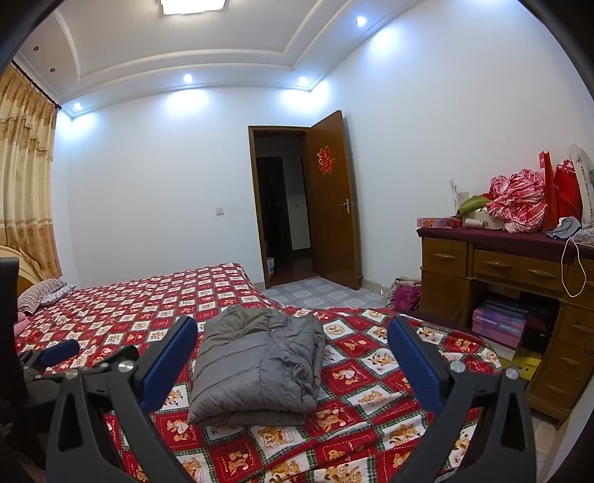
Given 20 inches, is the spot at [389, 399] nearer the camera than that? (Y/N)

Y.

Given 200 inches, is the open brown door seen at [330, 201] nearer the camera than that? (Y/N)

Y.

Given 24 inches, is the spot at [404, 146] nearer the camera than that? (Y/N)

N.

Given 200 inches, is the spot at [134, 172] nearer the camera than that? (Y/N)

Y.

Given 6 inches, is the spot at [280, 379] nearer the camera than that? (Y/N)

N.

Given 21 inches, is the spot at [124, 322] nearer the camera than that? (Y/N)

N.

